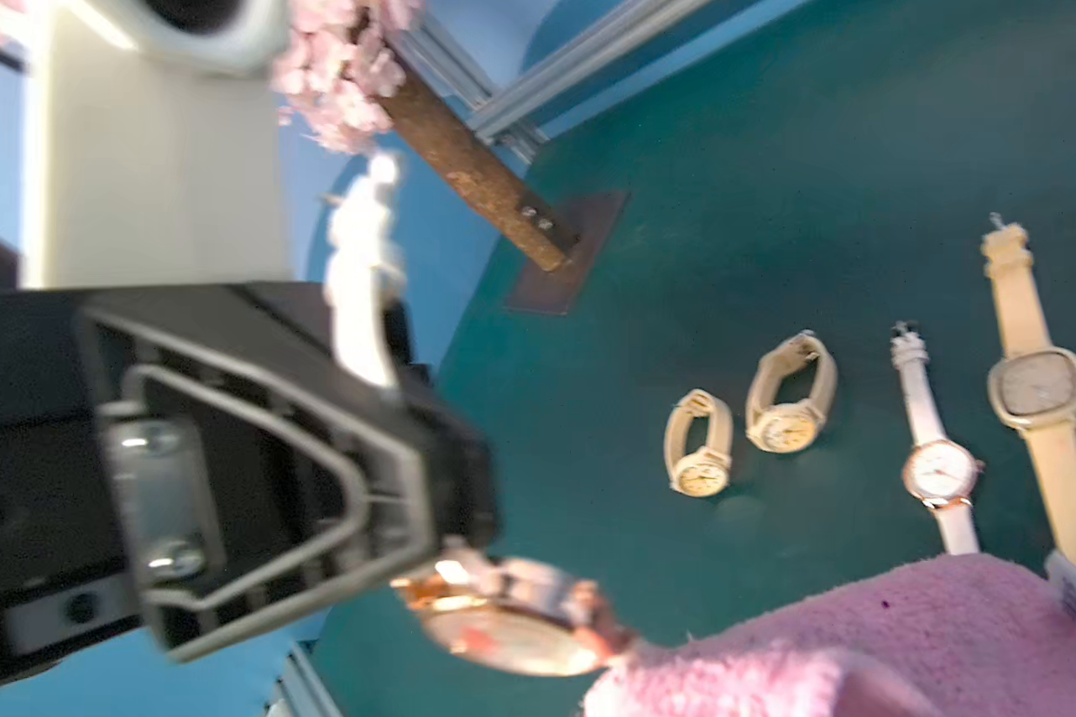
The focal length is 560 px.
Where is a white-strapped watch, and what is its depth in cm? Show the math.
Location: (781, 426)
Edges: (771, 451), (813, 333)
Size in pixels = √((813 − 771)² + (451 − 333)²) = 125 px
Physical size ≈ 7.5 cm
Distance from the camera = focal length × physical size / size in pixels = 560 × 7.5 / 125 = 33.6 cm
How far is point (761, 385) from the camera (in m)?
0.35
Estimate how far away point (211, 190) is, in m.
0.12
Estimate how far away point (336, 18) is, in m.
0.41
